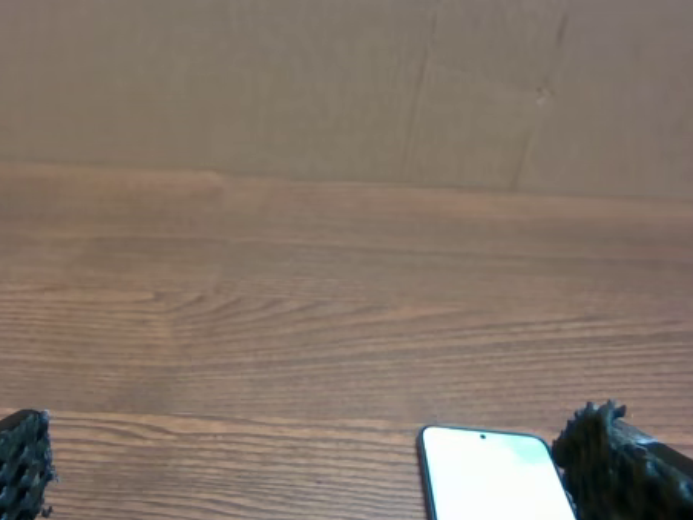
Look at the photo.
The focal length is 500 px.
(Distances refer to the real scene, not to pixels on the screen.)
Straight-line distance, the spot at pixel (354, 85) to the spot at pixel (560, 402): 391 millimetres.
The spot at pixel (540, 29) sits 566 millimetres from the camera.
Relative to the camera, the spot at pixel (379, 279) sits at a depth of 442 millimetres.
